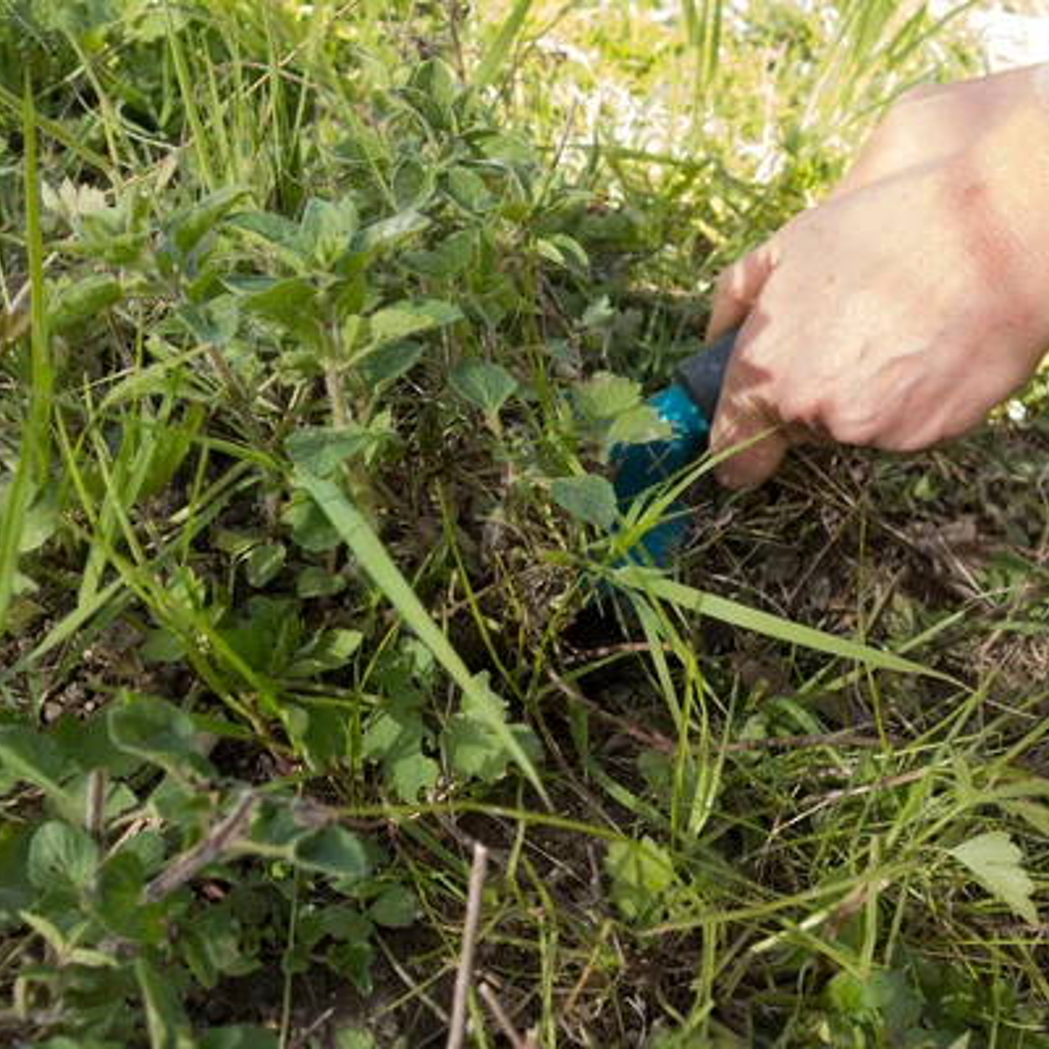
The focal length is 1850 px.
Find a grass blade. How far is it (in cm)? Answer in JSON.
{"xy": [413, 612], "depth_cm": 43.2}
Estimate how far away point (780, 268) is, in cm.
60.1
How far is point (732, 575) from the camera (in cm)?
60.1
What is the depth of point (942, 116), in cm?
61.9
